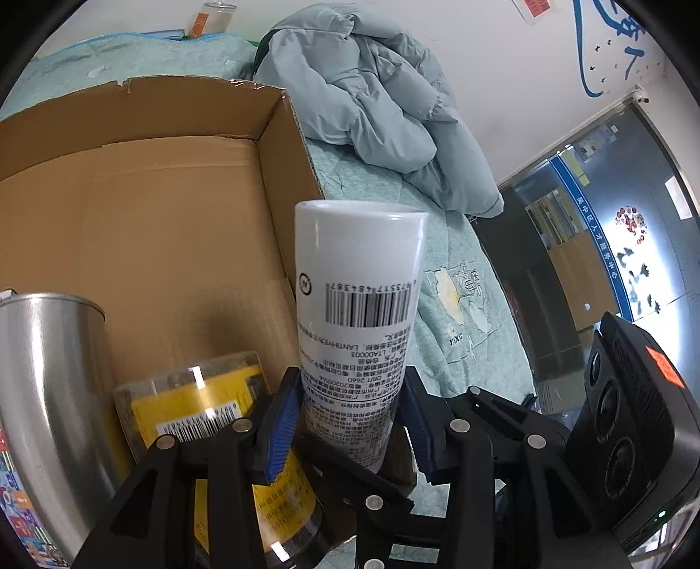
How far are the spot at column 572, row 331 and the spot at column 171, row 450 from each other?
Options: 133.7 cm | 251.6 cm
251.6 cm

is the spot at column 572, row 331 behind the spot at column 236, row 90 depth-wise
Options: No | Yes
Yes

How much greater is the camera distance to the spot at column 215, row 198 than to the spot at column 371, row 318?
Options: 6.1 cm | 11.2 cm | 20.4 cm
11.2 cm

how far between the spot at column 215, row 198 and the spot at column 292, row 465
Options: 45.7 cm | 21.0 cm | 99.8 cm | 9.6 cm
21.0 cm

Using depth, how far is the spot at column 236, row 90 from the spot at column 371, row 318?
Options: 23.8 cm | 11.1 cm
23.8 cm

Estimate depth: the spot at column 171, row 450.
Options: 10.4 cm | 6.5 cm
6.5 cm

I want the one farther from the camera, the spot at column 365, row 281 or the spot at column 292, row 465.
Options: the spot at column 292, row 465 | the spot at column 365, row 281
the spot at column 292, row 465

